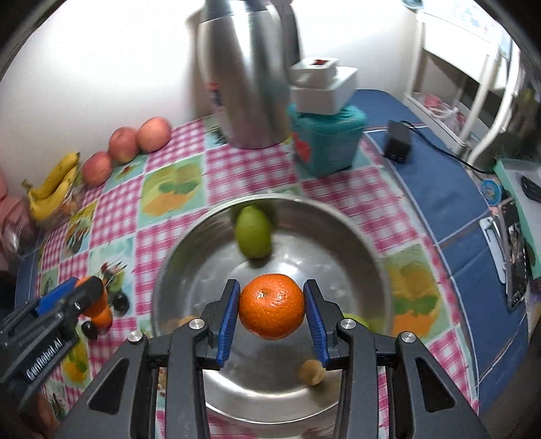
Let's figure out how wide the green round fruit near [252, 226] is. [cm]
About 3.7cm across.
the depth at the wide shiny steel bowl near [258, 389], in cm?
16.1cm from the camera.
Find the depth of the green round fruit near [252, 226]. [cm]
Around 20.4cm.
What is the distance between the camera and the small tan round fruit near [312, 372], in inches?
5.8in from the camera.
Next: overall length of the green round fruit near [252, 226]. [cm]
I'd say 5.5cm.
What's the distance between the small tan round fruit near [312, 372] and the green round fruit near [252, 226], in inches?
It comes to 5.9in.
